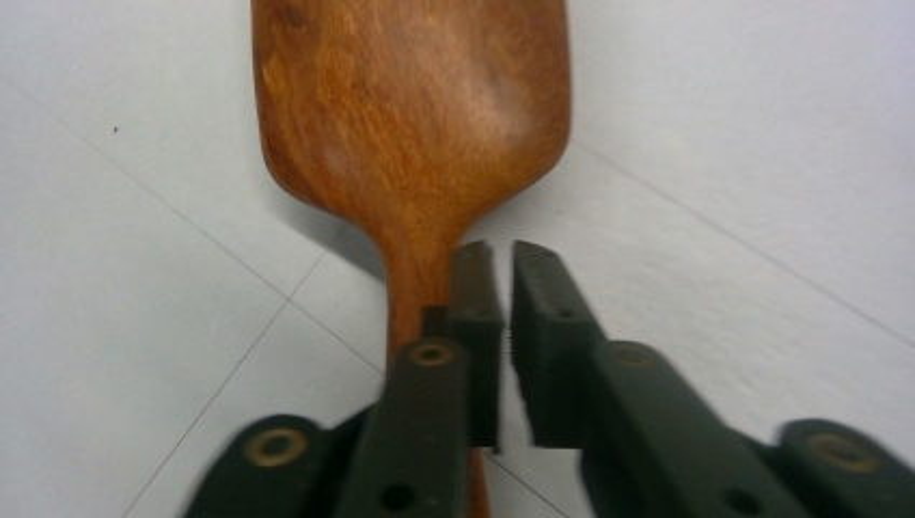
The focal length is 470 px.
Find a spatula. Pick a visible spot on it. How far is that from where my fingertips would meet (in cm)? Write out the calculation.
Where the fingertips would meet: at (493, 286), depth ≈ 11.2 cm
Spatula: at (415, 87), depth ≈ 9.4 cm
Ahead = object depth - fingertip depth = 9.4 - 11.2 = -1.8 cm
Right of the fingertips ≈ -1.7 cm
Down from the fingertips ≈ -4.1 cm
Total distance = √(ahead² + right² + down²) = √((-1.8)² + (-1.7)² + (-4.1)²) = 4.8 cm
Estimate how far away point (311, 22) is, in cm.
9.4
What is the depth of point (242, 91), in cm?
16.2
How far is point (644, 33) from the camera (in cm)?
15.3
